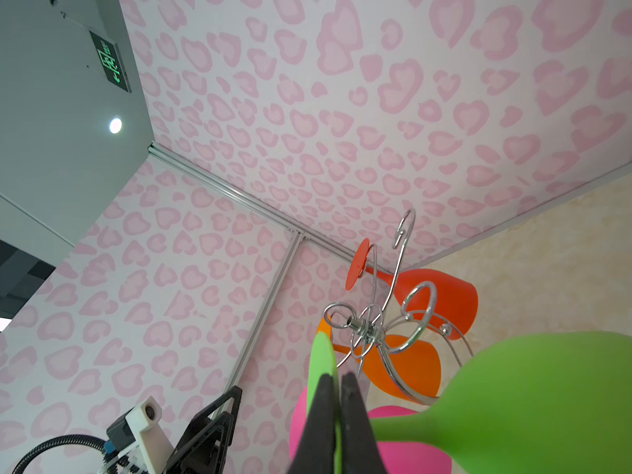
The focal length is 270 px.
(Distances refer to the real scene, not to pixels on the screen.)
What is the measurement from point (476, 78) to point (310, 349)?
0.804m

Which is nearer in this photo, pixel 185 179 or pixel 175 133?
pixel 175 133

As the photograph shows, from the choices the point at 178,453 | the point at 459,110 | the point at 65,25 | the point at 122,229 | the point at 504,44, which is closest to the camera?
the point at 178,453

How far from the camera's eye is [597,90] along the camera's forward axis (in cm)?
35.6

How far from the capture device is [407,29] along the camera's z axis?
403 millimetres

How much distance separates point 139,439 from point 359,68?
0.613 m

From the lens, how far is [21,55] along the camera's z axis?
1517 millimetres

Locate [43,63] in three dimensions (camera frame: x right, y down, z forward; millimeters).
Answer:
(-1524, -916, 1617)

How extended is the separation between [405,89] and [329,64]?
148mm

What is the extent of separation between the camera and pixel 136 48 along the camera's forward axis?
2.149 feet

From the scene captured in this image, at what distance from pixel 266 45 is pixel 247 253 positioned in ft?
1.914

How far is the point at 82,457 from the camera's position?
25.81 inches

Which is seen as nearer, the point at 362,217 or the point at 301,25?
the point at 301,25

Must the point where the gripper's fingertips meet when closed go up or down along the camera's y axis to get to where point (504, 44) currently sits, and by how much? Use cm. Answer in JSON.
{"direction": "up", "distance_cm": 31.1}

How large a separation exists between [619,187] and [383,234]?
0.530 m

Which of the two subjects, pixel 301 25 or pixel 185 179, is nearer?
pixel 301 25

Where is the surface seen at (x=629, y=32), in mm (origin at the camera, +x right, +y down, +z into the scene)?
(389, -238, 303)

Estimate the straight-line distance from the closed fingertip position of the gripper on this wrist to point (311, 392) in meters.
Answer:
0.020

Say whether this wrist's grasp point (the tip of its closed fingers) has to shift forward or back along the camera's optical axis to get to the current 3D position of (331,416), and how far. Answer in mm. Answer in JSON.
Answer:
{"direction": "back", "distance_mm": 23}

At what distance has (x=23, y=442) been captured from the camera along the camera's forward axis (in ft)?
2.097

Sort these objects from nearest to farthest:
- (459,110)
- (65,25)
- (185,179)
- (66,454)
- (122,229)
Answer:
(459,110), (66,454), (122,229), (185,179), (65,25)

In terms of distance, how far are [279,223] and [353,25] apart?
645mm

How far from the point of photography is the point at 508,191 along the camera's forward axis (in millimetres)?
540

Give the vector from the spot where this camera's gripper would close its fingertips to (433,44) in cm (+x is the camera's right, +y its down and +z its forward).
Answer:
(17.9, -33.3, 30.9)

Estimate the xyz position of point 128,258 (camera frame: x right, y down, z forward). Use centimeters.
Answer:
(-54.5, 5.9, 82.0)

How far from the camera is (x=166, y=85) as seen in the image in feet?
2.325

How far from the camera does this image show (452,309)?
1.108ft
